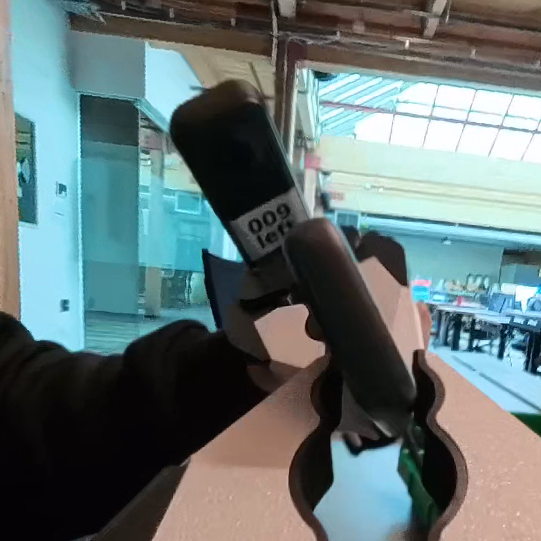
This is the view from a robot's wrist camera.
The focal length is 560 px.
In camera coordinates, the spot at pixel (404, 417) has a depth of 10 centimeters.
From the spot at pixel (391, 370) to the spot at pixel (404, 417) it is 1 centimeter.
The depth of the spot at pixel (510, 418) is 10 centimeters.
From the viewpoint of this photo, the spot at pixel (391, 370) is 10 centimeters away.
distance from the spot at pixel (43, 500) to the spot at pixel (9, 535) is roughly 4 centimeters
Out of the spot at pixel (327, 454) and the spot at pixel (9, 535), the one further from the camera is the spot at pixel (9, 535).
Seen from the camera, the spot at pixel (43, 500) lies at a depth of 39 centimeters.
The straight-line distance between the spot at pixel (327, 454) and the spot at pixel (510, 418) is 4 centimeters.
